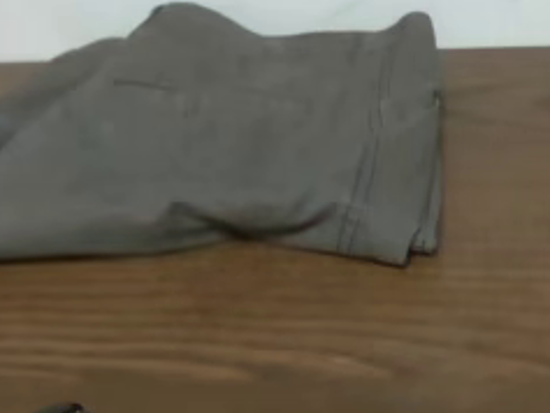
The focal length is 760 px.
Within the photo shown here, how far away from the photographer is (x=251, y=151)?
0.441 meters

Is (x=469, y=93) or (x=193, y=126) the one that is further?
(x=469, y=93)

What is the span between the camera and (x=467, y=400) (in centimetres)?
30.2

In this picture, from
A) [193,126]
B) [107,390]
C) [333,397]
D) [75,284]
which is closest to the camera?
[333,397]

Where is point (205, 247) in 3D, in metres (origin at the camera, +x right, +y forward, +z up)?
(-0.034, 0.421, -0.021)

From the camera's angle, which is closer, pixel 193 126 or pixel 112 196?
pixel 112 196

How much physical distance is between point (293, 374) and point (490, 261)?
0.374 ft

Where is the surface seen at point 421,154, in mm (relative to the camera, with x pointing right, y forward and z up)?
(80, 404, 28)

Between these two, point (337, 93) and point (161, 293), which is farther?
point (337, 93)

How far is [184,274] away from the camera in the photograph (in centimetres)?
40.5

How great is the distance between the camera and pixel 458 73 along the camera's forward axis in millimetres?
550

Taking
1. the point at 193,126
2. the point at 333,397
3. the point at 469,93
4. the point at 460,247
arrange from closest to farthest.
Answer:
1. the point at 333,397
2. the point at 460,247
3. the point at 193,126
4. the point at 469,93

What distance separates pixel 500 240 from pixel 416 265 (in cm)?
4.8

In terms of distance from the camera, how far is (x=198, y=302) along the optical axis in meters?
0.384

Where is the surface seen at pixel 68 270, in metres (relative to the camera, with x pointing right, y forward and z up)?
(-0.102, 0.425, -0.032)

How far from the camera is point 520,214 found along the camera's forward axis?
0.396 m

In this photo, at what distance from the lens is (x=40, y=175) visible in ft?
1.465

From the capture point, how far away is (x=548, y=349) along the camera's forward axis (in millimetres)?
315

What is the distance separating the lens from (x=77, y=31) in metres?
0.650

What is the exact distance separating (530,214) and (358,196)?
0.096 metres

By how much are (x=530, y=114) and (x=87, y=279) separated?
11.30 inches

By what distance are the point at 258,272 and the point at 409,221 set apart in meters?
0.081

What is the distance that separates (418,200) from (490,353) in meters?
0.092
